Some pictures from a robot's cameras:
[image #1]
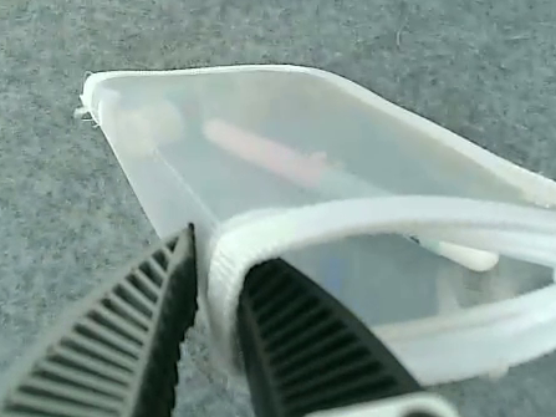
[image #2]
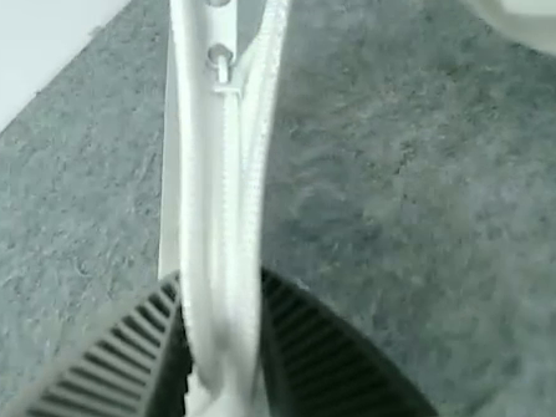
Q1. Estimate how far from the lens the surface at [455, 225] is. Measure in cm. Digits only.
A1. 24.1

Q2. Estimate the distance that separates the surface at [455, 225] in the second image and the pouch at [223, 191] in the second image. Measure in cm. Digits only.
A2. 15.4

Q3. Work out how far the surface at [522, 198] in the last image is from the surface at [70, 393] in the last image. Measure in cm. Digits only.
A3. 20.2

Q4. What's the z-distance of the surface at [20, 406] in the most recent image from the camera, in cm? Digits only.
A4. 8.3

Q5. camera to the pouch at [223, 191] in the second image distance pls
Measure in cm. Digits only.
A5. 11.4

